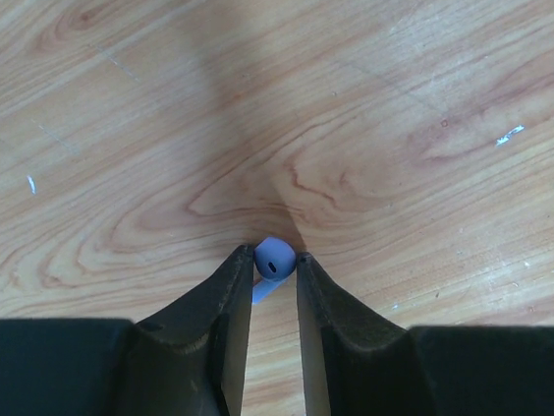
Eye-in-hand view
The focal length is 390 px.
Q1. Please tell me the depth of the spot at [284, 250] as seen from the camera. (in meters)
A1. about 0.144 meters

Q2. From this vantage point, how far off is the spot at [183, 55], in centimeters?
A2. about 11.4 centimeters

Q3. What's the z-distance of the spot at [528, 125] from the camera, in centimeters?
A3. about 12.2 centimeters

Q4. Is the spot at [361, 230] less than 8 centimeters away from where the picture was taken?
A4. nope

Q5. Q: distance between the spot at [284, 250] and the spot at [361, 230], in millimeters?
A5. about 30 millimeters

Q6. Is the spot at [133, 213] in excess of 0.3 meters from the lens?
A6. nope

